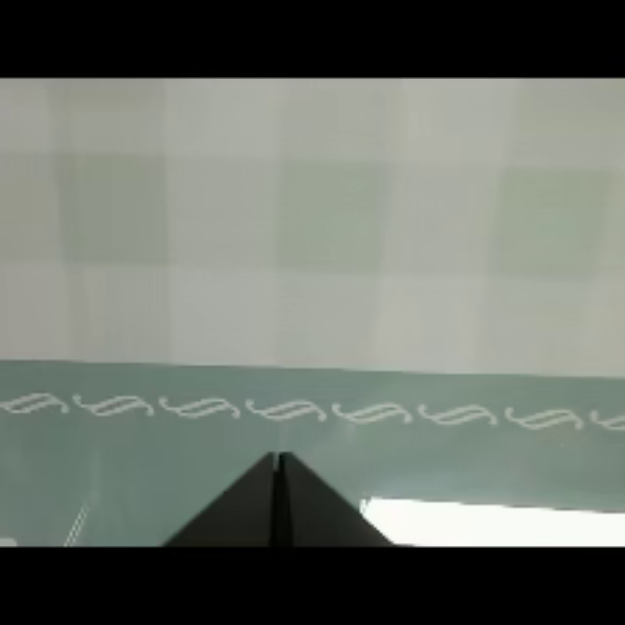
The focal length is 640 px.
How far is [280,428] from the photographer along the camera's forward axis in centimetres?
27.9

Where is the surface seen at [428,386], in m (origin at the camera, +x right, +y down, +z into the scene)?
(0.066, 0.017, 0.269)

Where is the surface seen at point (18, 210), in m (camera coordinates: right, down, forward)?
(-0.096, -0.052, 0.244)

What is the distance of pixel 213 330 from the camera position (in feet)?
0.86

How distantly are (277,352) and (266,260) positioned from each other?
0.130ft

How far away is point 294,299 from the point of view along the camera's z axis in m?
0.26

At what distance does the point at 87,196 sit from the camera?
241mm

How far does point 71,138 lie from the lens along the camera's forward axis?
23.3 cm

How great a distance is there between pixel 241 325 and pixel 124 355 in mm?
51

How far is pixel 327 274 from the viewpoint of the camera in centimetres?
25.3

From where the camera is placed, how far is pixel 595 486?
0.936 feet

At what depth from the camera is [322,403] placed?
0.27 meters

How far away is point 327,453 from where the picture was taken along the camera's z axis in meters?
0.28

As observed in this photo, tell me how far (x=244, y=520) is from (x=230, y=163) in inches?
5.62

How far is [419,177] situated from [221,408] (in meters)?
0.12

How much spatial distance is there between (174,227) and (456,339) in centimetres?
12.2

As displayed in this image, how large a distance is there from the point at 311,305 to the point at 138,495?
0.12m

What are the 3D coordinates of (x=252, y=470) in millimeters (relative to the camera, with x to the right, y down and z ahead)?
(-5, 34, 178)
